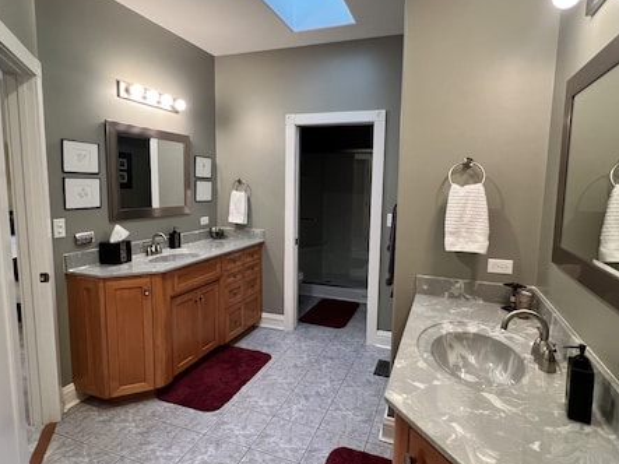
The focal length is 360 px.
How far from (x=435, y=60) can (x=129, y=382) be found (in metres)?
2.67

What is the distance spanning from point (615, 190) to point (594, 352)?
506mm

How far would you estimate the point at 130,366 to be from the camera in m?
2.38

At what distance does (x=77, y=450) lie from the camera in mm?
2023

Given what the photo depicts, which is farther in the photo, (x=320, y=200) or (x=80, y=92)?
(x=320, y=200)

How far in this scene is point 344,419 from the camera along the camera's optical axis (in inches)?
90.0

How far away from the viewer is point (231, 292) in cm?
323

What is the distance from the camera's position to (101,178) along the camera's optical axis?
8.27ft

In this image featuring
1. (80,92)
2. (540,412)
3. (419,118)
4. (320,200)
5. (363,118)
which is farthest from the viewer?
(320,200)

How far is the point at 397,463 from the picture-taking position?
3.53ft

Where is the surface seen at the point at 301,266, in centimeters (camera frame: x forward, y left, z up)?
(516, 11, -49)

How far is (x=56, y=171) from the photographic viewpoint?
2.22 m

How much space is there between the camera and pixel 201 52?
3.39 metres

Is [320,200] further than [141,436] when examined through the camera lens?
Yes

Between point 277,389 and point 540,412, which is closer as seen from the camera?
point 540,412

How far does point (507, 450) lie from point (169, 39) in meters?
3.45

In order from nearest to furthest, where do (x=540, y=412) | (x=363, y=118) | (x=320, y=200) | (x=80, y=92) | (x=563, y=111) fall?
(x=540, y=412)
(x=563, y=111)
(x=80, y=92)
(x=363, y=118)
(x=320, y=200)

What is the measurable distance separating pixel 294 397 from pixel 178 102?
2.52 m

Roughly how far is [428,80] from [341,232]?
11.7ft

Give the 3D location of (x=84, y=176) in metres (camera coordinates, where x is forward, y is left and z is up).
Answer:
(2.40, 1.47, 0.36)

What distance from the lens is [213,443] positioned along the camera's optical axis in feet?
6.78

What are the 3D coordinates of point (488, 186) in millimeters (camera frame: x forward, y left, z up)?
(1816, -922, 234)

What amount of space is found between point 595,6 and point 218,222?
129 inches
